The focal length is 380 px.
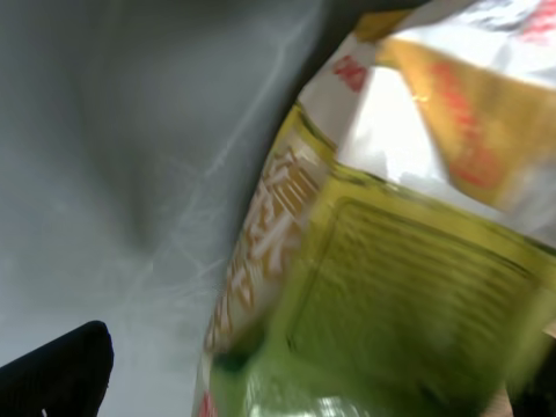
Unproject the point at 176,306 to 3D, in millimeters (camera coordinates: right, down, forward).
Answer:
(-33, 33, 127)

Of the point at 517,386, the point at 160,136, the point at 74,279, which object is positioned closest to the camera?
the point at 517,386

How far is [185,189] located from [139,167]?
0.013m

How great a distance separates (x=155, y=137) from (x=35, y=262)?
59mm

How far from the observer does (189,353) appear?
0.140 metres

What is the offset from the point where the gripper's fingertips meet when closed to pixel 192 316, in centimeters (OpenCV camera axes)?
(-3.4, 0.3, 3.5)

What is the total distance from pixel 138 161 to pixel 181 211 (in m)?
0.018

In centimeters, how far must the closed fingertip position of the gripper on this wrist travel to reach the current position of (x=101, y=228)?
6.5

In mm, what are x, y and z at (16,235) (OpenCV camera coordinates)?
(-76, 8, 115)

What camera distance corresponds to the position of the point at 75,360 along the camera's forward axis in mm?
84

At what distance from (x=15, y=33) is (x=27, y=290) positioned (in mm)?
79

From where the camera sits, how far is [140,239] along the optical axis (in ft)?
0.373

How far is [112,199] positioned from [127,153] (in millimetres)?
15

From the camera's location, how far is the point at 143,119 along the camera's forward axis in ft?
0.317

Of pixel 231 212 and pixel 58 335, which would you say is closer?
pixel 231 212

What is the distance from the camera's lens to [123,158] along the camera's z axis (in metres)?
0.101

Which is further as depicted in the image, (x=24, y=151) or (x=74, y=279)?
(x=74, y=279)

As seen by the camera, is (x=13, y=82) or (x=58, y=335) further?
(x=58, y=335)

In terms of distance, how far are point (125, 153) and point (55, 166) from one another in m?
0.020

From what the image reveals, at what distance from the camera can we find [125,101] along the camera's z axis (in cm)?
9.4

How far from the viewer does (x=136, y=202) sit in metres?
0.107

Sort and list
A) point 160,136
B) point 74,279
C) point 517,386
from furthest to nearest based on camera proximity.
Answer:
point 74,279 > point 160,136 > point 517,386

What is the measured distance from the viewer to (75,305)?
128 millimetres

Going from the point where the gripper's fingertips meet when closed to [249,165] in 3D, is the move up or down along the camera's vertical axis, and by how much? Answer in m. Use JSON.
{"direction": "up", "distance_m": 0.046}

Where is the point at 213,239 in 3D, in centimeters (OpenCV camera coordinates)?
(-1.9, 0.9, 11.4)

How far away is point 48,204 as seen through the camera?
109mm

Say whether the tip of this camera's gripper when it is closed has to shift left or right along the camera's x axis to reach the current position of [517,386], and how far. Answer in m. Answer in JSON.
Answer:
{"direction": "right", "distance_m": 0.047}
